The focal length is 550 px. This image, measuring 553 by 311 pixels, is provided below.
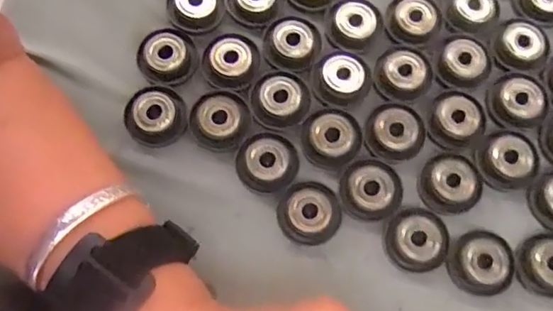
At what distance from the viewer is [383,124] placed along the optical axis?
28.9 centimetres

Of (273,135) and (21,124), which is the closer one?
(21,124)

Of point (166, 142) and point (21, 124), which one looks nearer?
point (21, 124)

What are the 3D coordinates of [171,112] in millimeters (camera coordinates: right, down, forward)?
(-55, -22, 285)

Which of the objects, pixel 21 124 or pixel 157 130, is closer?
pixel 21 124

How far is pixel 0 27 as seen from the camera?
256 millimetres

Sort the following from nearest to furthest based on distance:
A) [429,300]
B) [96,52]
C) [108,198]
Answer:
[108,198] → [429,300] → [96,52]

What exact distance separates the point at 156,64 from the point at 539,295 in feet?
0.761

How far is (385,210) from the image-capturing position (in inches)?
10.93

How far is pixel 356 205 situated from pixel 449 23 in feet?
0.391

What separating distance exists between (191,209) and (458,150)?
0.143 m

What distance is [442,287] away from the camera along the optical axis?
0.896 feet

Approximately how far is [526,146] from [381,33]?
9.8cm

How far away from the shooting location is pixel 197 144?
28.7 centimetres

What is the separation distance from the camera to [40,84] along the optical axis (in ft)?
0.823

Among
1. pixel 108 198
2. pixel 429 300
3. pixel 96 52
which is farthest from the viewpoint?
pixel 96 52

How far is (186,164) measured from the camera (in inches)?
11.25

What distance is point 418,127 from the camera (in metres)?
0.288

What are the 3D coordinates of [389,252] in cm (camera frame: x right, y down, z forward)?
(5.7, 4.9, 27.6)

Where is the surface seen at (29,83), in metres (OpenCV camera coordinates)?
(-0.112, -0.033, 0.246)

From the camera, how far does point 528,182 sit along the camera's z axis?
28.2 centimetres

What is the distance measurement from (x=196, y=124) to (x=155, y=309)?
10.5cm

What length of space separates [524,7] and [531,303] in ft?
0.540
